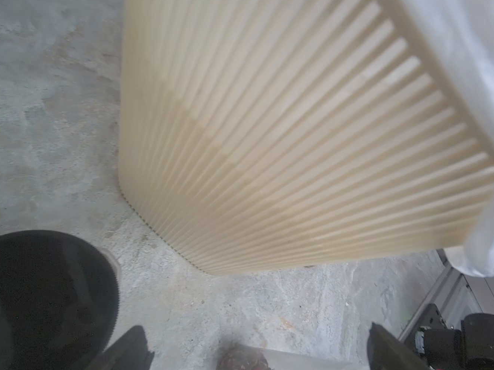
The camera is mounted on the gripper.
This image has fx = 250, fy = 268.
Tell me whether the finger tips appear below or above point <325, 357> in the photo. In the photo, the finger tips are above point <325, 357>.
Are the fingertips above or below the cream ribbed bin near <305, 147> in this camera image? In the camera image, the fingertips are below the cream ribbed bin near <305, 147>.
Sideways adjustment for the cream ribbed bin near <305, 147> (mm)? Something like 18 millimetres to the right.
